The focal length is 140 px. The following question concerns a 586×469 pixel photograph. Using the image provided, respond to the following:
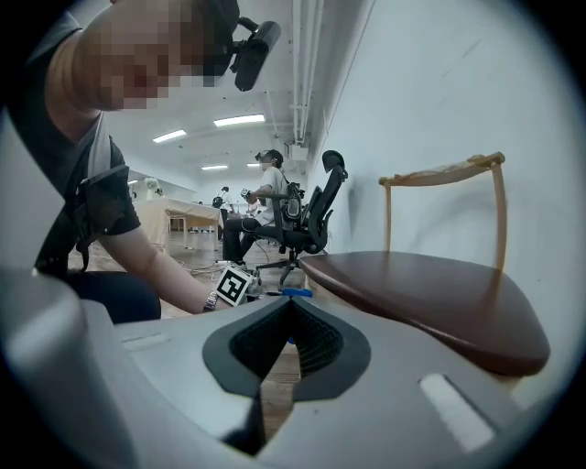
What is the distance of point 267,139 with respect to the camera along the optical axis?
4172 mm

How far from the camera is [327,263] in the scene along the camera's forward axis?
10.83 inches

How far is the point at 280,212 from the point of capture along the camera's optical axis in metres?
1.053

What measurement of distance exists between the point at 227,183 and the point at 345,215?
519.1 cm

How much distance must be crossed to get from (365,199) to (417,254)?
758 mm

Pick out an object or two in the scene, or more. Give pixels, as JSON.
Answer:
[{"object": "seat", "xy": [431, 298]}]

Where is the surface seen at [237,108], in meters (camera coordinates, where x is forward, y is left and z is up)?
(2.675, 1.428, 3.089)

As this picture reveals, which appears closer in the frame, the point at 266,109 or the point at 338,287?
the point at 338,287

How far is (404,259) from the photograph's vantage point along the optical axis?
286 millimetres

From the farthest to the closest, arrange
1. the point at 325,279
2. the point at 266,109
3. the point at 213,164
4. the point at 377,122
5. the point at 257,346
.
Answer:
the point at 213,164 → the point at 266,109 → the point at 377,122 → the point at 325,279 → the point at 257,346

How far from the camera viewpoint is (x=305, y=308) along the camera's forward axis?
94 millimetres

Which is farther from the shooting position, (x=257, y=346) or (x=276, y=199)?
(x=276, y=199)

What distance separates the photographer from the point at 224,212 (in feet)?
10.180

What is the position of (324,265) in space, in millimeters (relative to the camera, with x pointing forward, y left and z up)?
(263, -60, -68)

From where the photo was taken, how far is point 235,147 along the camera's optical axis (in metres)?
4.399

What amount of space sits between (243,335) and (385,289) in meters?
0.166

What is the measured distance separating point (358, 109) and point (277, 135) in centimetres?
300.1

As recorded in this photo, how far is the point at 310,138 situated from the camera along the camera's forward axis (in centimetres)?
377.3
